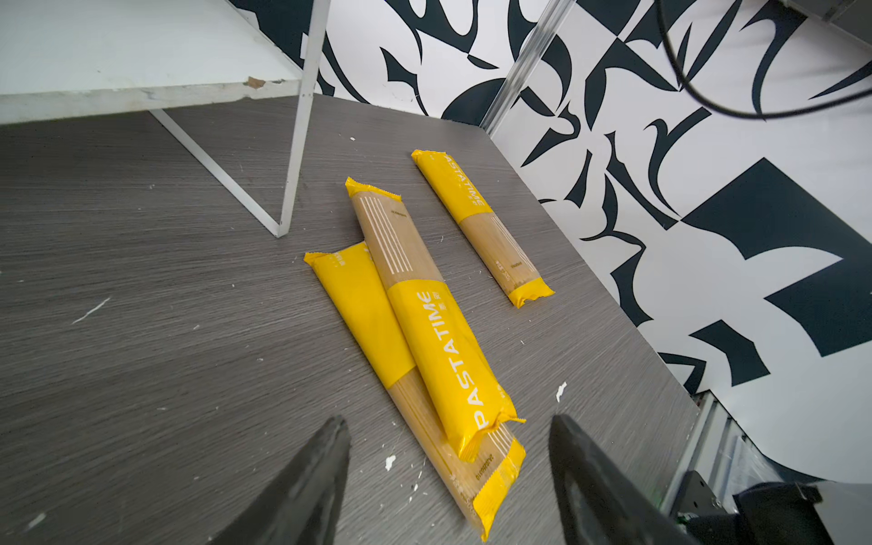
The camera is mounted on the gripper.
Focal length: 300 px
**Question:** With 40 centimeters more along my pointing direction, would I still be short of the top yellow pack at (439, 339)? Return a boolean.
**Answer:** False

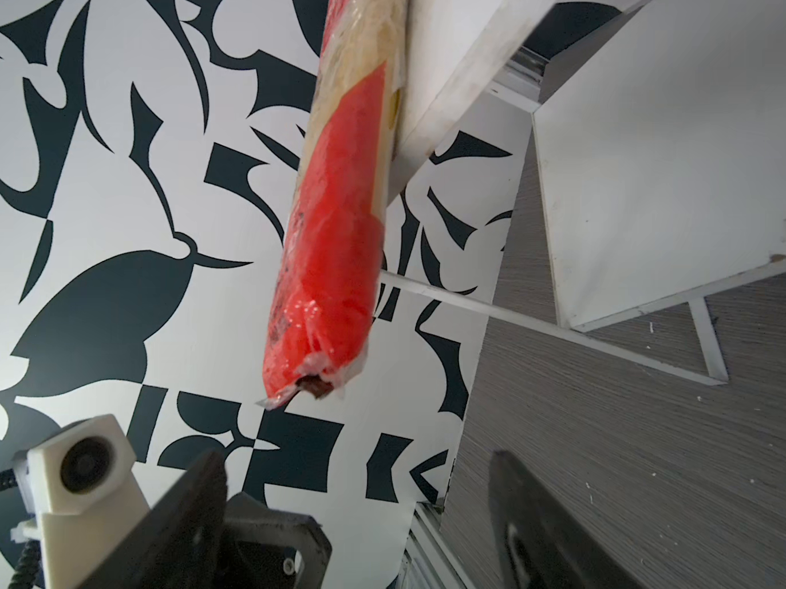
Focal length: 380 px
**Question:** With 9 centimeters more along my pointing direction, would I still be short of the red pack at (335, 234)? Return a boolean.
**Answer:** False

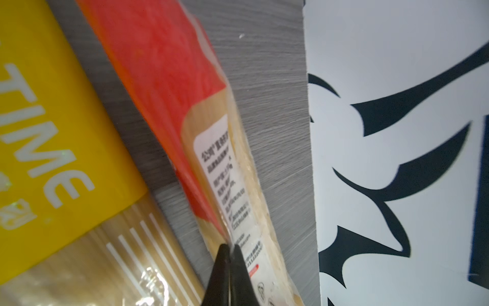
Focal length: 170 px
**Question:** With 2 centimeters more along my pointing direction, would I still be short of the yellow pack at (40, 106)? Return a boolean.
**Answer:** False

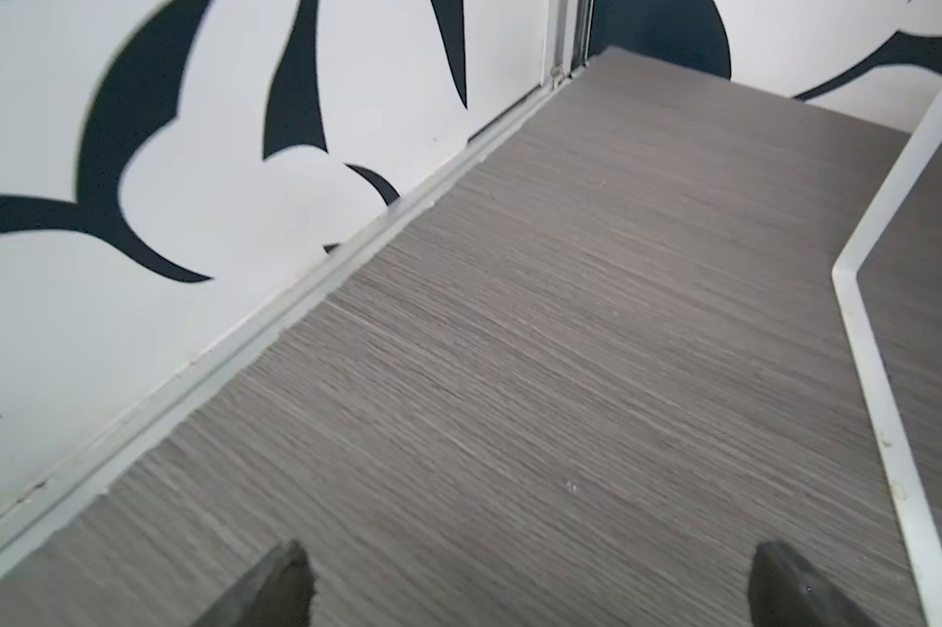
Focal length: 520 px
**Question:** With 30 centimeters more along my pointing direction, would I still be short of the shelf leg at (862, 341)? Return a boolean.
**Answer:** False

